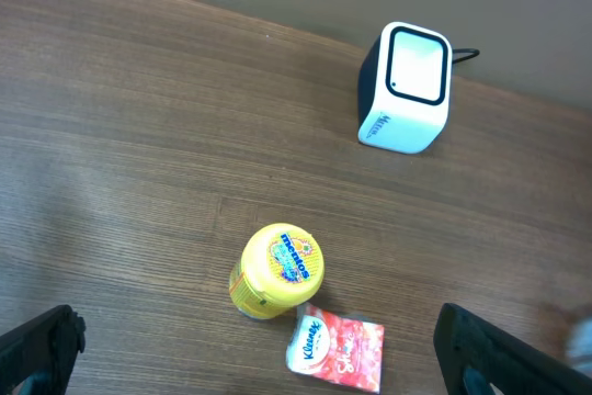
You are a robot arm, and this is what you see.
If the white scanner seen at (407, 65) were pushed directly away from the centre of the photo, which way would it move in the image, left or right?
right
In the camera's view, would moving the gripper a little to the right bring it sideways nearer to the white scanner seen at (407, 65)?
yes
